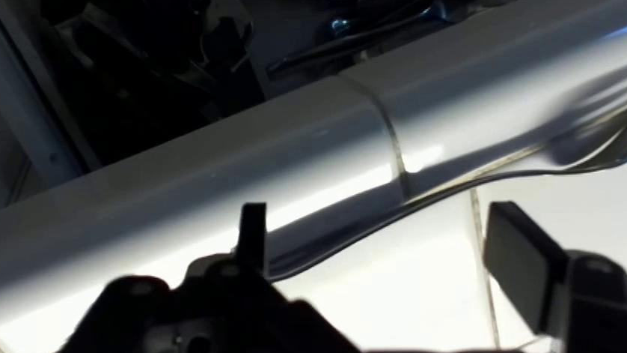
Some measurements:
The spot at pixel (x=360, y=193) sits 19.9 cm from the camera.
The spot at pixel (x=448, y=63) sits 20.6 cm from the camera.
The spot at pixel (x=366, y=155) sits 19.3 cm from the camera.
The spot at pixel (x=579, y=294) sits 10.9 cm from the camera.
